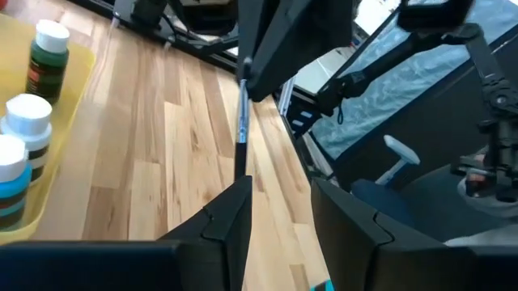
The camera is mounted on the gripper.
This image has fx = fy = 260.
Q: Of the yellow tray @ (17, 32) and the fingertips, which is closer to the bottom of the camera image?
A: The fingertips.
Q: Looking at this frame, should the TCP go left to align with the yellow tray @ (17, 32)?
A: Yes.
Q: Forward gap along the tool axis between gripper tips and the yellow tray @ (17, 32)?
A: 230 mm.
